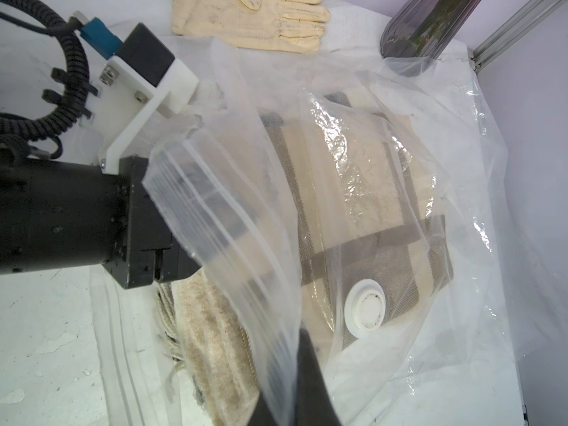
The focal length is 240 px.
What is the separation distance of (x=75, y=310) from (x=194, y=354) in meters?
0.140

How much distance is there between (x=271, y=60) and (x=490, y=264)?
492 mm

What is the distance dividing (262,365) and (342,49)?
484mm

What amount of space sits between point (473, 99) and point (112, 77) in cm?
62.3

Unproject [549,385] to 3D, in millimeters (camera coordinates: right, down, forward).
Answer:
(442, 268, 385)

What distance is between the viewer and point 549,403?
1.245 ft

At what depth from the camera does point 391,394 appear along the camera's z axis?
12.47 inches

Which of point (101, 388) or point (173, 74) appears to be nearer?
point (173, 74)

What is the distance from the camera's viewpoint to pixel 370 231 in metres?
0.274

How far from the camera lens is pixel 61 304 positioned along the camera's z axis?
25.5 centimetres

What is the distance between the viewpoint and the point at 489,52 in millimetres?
528

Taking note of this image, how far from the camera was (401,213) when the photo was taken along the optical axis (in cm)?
29.3

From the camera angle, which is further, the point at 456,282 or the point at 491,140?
the point at 491,140

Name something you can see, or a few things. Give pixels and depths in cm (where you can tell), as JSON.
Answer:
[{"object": "scarf", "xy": [360, 206]}, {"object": "vacuum bag", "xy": [471, 258], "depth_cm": 39.9}]

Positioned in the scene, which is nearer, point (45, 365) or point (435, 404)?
point (45, 365)

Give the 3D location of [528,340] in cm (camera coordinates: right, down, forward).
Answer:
(41.8, 20.2, 39.4)

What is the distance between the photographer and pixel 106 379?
249mm

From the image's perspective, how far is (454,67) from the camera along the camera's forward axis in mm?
492
